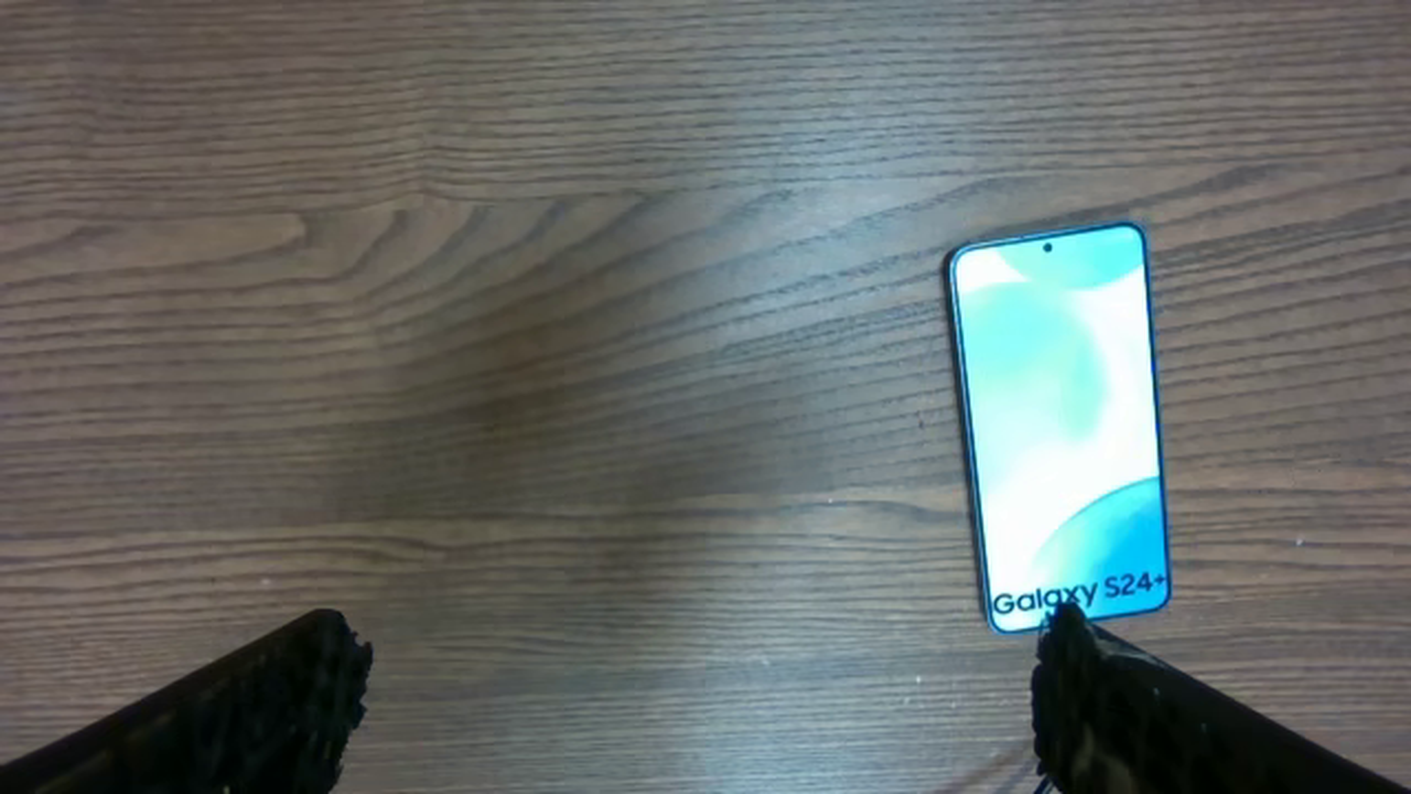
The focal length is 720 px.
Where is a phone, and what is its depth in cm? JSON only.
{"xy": [1050, 290], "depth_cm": 27.2}
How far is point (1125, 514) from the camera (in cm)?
28.5
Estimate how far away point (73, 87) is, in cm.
26.5
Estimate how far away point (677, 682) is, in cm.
30.0
